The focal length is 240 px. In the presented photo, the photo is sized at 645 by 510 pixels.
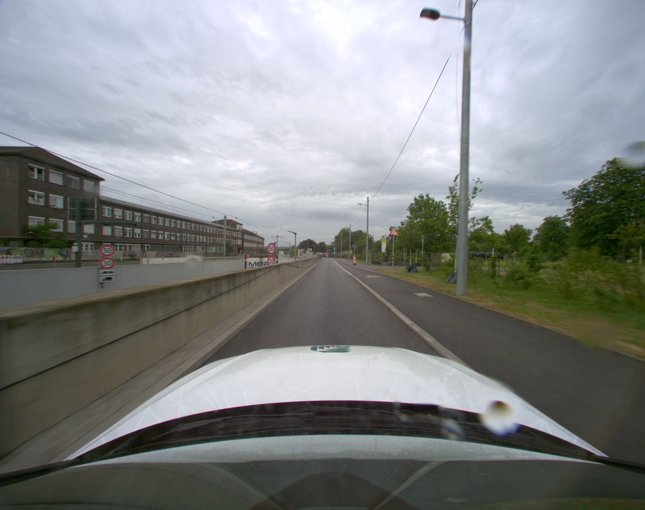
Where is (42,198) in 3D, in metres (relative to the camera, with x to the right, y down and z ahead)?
(-44.28, -8.49, 37.60)

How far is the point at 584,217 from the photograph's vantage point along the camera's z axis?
30848mm

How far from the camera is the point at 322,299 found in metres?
8.28

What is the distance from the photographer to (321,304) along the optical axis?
7389 millimetres

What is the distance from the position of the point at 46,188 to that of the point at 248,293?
5311 centimetres

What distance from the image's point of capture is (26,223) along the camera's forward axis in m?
35.4

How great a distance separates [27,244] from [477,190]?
57002mm

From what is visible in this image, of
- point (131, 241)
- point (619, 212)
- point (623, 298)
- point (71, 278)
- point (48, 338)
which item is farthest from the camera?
point (131, 241)

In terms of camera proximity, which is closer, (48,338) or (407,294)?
(48,338)

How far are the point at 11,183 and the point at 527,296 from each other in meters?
59.2

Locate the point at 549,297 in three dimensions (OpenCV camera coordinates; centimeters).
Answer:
(763, 149, 828)

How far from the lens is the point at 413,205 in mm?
62645

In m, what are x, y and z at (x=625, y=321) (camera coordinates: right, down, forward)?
(6.72, 1.50, 5.43)

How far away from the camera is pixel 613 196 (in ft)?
99.8

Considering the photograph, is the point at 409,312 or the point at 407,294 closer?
the point at 409,312

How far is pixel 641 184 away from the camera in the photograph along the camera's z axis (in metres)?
27.3

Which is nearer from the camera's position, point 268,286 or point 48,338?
point 48,338

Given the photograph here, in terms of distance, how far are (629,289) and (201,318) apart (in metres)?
11.6

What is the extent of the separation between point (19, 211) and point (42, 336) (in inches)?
2113

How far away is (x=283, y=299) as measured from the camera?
8.17 metres

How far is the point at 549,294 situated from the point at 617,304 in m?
1.73

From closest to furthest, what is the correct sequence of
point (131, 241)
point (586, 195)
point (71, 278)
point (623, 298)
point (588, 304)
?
1. point (588, 304)
2. point (623, 298)
3. point (71, 278)
4. point (586, 195)
5. point (131, 241)

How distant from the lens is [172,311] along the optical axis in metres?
3.50
